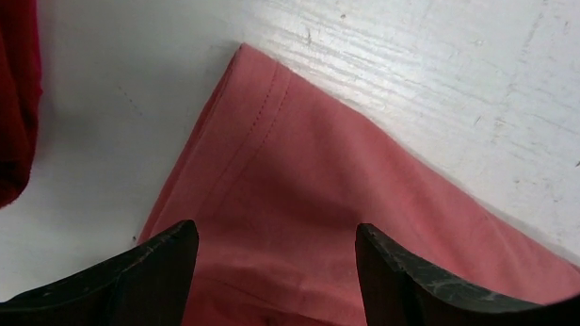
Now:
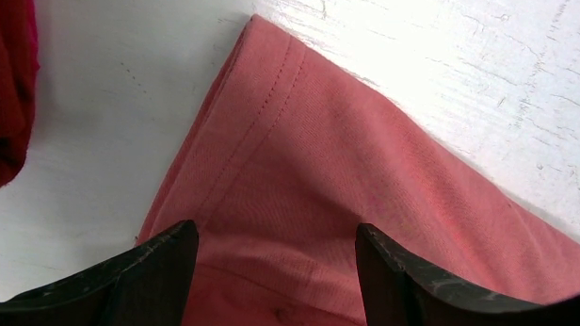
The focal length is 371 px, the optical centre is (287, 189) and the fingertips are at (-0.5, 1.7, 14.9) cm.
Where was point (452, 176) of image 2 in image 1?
[431, 191]
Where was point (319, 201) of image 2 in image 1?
[306, 215]
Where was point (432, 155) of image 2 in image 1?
[412, 171]
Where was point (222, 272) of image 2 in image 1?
[215, 283]
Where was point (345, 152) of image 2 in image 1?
[329, 170]
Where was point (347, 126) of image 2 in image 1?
[331, 146]
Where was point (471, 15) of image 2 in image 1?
[446, 41]
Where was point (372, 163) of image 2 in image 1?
[354, 180]
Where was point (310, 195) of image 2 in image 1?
[298, 210]
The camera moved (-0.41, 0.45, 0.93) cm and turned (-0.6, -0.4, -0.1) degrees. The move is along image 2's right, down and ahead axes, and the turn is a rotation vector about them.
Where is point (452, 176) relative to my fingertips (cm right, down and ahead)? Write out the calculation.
In image 1: (431, 191)
Lens distortion: small
With the camera's turn undone = (431, 191) rotated by (0.6, 0.4, 0.1) degrees = (434, 187)
Shift in x = 434 - 452 = -18 px
Pixels from centre = 434 - 287 = 147 px
Depth = (focal length * move right - pixels from centre * move ahead) / shift = (371 * (-0.41) - 147 * 0.93) / (-18) = (-152.11 - 136.71) / (-18) = -288.82 / (-18) = 16.0 cm
Right of the camera = (x - centre x) * depth / focal length = (452 - 287) * 16.0 / 371 = 7.1 cm
Down from the camera = (y - centre y) * depth / focal length = (176 - 189) * 16.0 / 371 = -0.6 cm
Offset = (right, down, depth) - fingertips = (7.1, -0.6, 16.0) - (-0.5, 1.7, 14.9) = (7.6, -2.3, 1.1) cm
Would closing now pinch that exact spot? no
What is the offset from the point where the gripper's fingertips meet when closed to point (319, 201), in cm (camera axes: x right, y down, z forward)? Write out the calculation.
In image 1: (306, 215)
Lens distortion: small, but the shift is too small to rely on once the turn is undone
Depth by eye: about 15.4 cm
Right of the camera = (x - centre x) * depth / focal length = (319 - 287) * 15.4 / 371 = 1.3 cm
Down from the camera = (y - centre y) * depth / focal length = (201 - 189) * 15.4 / 371 = 0.5 cm
Offset = (right, down, depth) - fingertips = (1.3, 0.5, 15.4) - (-0.5, 1.7, 14.9) = (1.8, -1.2, 0.5) cm
Would closing now pinch that exact spot? maybe
